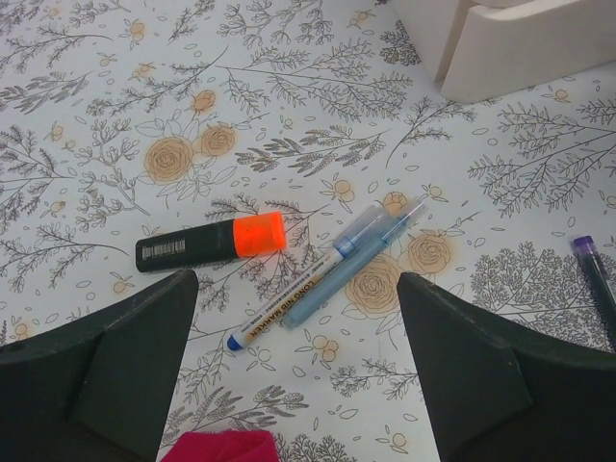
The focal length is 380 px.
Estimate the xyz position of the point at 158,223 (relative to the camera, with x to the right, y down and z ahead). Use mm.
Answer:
(-105, -8, 278)

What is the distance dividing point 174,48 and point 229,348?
10.02 inches

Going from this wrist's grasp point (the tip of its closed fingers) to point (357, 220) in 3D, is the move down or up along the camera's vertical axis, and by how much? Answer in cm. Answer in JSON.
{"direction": "up", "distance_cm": 2.7}

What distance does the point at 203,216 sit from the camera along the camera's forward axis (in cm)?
27.5

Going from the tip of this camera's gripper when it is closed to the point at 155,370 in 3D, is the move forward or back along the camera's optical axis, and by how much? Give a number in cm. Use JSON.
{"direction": "back", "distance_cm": 3.9}

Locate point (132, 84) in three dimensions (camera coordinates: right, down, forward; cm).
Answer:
(-14.3, -12.7, 31.8)

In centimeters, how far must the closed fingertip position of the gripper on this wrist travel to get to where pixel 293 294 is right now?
9.3

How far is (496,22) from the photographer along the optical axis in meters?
0.20

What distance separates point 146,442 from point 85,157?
267 mm

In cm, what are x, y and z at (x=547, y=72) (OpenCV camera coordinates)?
(17.1, -11.2, 25.8)

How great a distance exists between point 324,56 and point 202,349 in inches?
9.44

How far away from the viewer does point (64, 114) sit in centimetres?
31.8

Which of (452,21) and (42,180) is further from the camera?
(42,180)

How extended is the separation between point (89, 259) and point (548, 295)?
1.027 ft

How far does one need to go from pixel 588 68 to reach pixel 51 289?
1.385ft

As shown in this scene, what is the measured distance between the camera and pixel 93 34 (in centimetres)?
33.9

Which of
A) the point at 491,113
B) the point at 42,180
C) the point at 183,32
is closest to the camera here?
the point at 491,113

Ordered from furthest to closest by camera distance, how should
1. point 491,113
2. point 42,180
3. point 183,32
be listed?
1. point 183,32
2. point 42,180
3. point 491,113

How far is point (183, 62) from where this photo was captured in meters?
0.32

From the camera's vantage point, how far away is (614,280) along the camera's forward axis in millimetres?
228

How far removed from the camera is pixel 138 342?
0.10 metres

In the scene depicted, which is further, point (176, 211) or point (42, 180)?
point (42, 180)

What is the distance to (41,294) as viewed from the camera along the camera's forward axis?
0.28m

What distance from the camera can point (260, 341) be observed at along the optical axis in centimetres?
24.6

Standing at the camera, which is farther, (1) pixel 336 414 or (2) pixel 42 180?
(2) pixel 42 180

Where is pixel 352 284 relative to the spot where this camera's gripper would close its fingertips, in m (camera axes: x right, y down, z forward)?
(0.036, 0.015, 0.099)

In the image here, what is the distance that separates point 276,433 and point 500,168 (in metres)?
0.23
